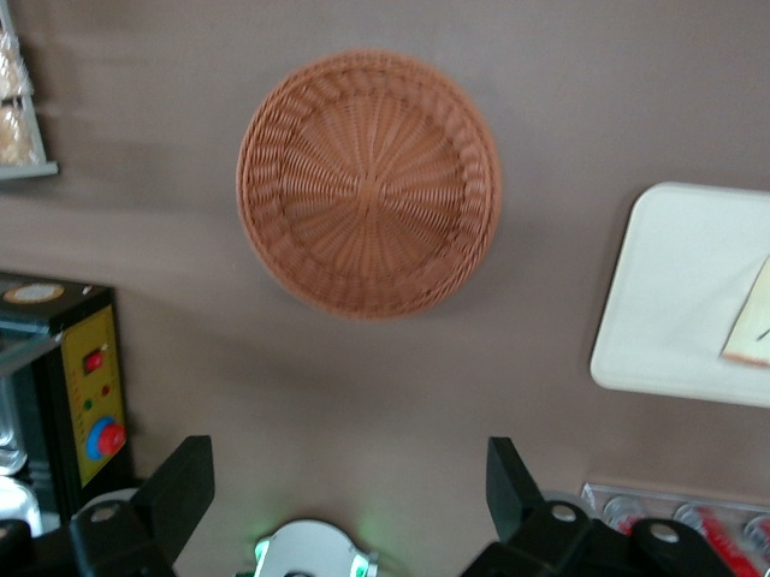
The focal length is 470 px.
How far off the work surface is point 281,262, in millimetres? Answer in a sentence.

It's 43 millimetres up.

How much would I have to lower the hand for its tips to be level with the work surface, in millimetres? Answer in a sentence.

I'd estimate 436 millimetres.

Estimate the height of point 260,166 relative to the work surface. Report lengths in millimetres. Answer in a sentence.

It's 36 millimetres up.

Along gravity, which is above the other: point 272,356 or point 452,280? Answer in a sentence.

It's point 452,280.

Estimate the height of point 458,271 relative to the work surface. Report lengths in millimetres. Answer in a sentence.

Its height is 49 millimetres.

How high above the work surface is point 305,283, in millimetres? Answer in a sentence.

Its height is 43 millimetres.

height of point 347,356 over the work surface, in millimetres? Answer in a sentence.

Its height is 0 millimetres.

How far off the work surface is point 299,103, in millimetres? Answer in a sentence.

It's 29 millimetres up.

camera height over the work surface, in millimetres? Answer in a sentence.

The camera is at 570 millimetres.

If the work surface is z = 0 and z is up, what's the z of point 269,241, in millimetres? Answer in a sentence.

It's 40 millimetres up.

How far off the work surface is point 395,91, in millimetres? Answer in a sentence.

It's 17 millimetres up.

